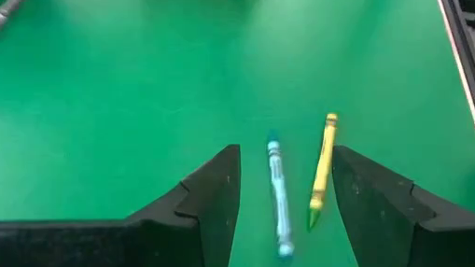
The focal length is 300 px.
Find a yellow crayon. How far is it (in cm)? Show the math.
Pixel: (321, 167)
Edge pixels: (312, 228), (334, 113)
Size in pixels = sqrt((334 - 312)**2 + (228 - 113)**2) = 117 px
Real size ~ 9.0 cm
Distance = focal length * real size / size in pixels = 300 * 9.0 / 117 = 23.1 cm
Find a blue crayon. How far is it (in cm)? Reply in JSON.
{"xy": [277, 196], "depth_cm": 20.9}
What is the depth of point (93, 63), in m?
0.263
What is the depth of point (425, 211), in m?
0.061
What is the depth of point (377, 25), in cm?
31.6
